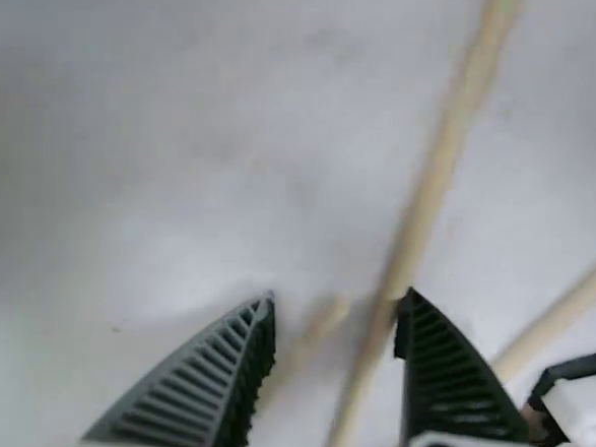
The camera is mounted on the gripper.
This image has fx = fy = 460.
(1) What's the depth of pixel column 378, row 179 in this frame?
Options: 21.8 centimetres | 40.6 centimetres | 11.8 centimetres | 75.3 centimetres
Solution: 11.8 centimetres
(2) Figure out whether pixel column 332, row 55 or pixel column 295, row 252 is nearer the camera.
Options: pixel column 295, row 252 | pixel column 332, row 55
Solution: pixel column 332, row 55
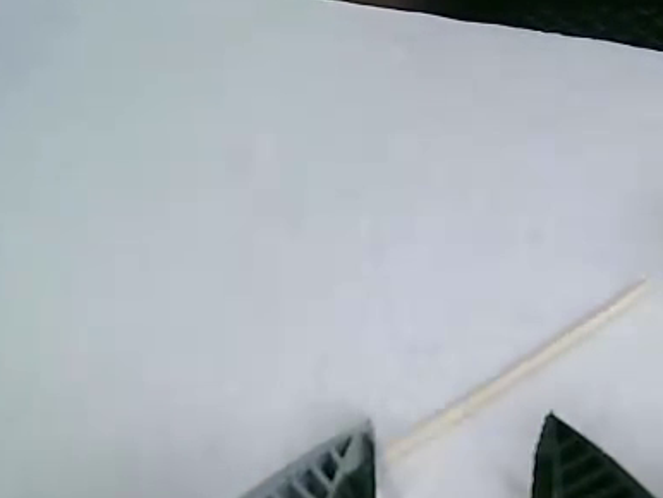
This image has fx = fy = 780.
(3) What's the depth of pixel column 517, row 59 in this frame?
Options: 65.9 centimetres | 114.9 centimetres | 37.8 centimetres
Solution: 37.8 centimetres
(4) Figure out whether pixel column 318, row 148 or pixel column 607, row 442 is nearer the camera.
Options: pixel column 318, row 148 | pixel column 607, row 442
Solution: pixel column 607, row 442
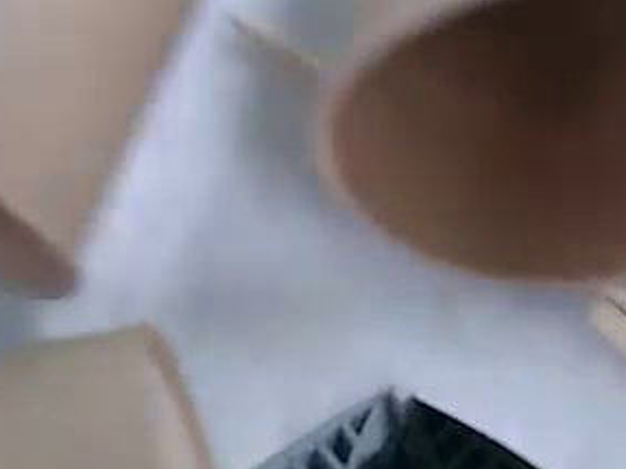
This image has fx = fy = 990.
(5) What's the depth of pixel column 374, row 457 in this frame?
Options: 26.1 centimetres | 12.1 centimetres
Solution: 12.1 centimetres
(6) Figure out whether pixel column 212, row 435 or pixel column 112, row 83 is nearer the camera.
Options: pixel column 212, row 435 | pixel column 112, row 83
Solution: pixel column 112, row 83
